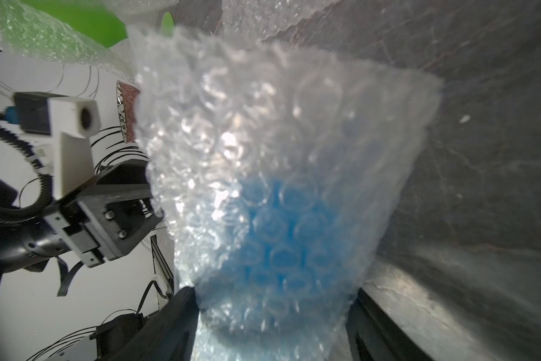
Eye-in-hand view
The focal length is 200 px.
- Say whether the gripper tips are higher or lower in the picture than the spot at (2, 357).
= higher
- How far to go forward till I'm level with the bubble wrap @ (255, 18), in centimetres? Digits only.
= 12.3
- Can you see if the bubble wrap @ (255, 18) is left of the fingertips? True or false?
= true
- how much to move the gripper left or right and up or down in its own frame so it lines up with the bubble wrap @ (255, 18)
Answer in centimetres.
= left 1.3, then up 12.2
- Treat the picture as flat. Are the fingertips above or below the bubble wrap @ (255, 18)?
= below
